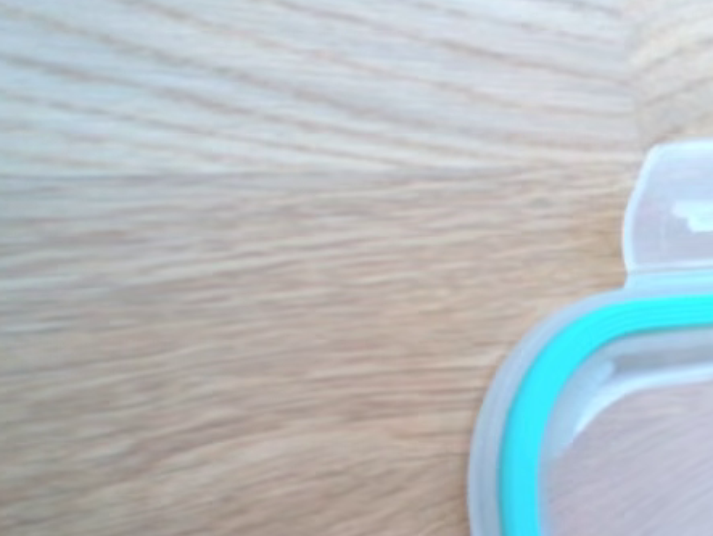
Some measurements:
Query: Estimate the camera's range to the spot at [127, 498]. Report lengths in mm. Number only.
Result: 138
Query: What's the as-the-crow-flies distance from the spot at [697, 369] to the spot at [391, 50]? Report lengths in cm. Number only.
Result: 9
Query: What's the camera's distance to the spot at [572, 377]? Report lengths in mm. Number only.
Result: 174
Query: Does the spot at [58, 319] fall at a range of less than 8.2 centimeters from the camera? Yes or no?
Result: no
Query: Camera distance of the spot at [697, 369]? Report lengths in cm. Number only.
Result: 19
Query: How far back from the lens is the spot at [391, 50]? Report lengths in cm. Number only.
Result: 17
